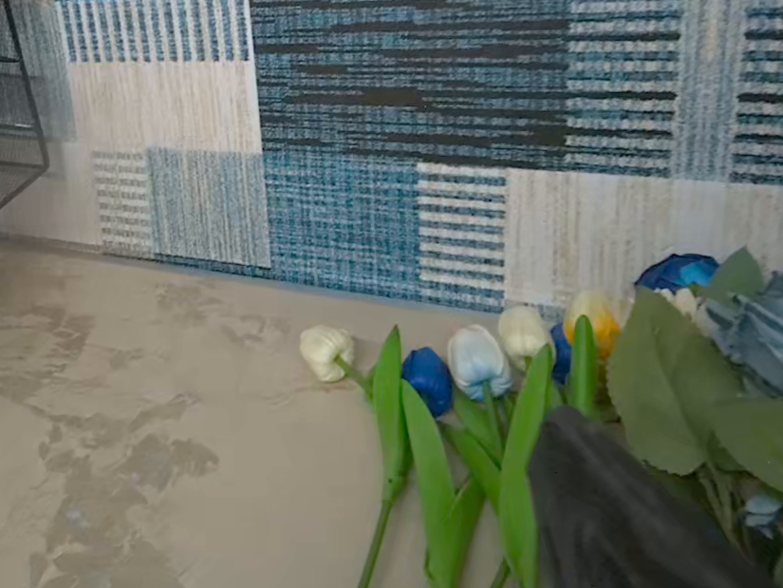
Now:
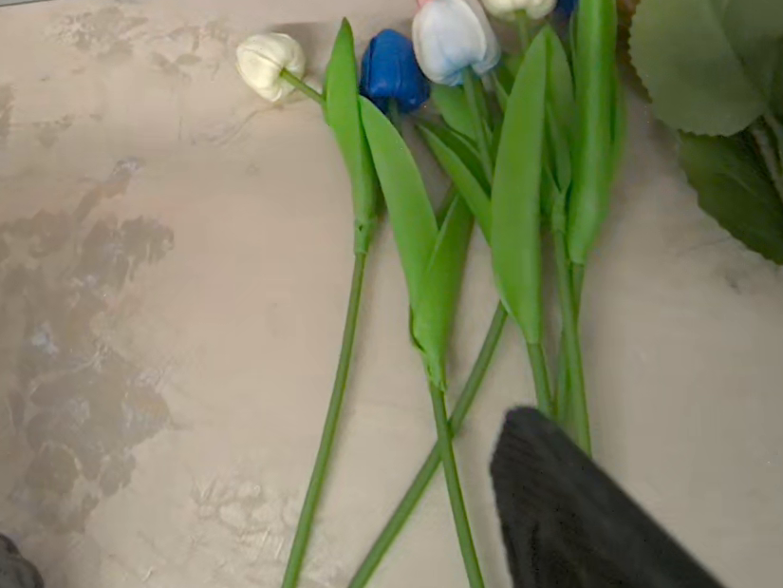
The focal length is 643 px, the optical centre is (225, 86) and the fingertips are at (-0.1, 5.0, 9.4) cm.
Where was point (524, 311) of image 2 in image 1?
[524, 563]
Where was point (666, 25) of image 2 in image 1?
[630, 374]
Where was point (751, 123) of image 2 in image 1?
[697, 469]
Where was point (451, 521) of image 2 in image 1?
out of view
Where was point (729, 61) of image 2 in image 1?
[676, 412]
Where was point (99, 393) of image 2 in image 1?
[122, 572]
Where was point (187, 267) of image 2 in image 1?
[226, 487]
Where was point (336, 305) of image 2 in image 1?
[359, 543]
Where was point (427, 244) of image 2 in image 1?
[445, 501]
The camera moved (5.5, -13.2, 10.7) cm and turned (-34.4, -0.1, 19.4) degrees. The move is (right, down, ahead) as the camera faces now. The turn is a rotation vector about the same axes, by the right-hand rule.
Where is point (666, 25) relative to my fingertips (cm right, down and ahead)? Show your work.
Match in image 1: (630, 374)
Lens distortion: small, but non-square pixels can throw off triangulation
Estimated depth ≈ 24.8 cm
Right of the camera ≈ 17.1 cm
Down from the camera ≈ -2.2 cm
Offset = (right, down, depth) - fingertips = (17.1, -2.2, 24.8) - (-0.1, 5.0, 9.4) = (17.2, -7.2, 15.4) cm
If I closed now, would that point be between the fingertips? no
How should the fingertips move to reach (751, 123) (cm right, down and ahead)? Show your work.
Match in image 1: (697, 469)
Lens distortion: small, but non-square pixels can throw off triangulation
Estimated depth ≈ 25.1 cm
Right of the camera = (x - centre x) × depth / focal length = (751 - 225) × 25.1 / 643 = 20.5 cm
Down from the camera = (y - centre y) × depth / focal length = (123 - 86) × 25.1 / 643 = 1.4 cm
Offset = (right, down, depth) - fingertips = (20.5, 1.4, 25.1) - (-0.1, 5.0, 9.4) = (20.6, -3.6, 15.7) cm
If I closed now, would that point be between the fingertips? no
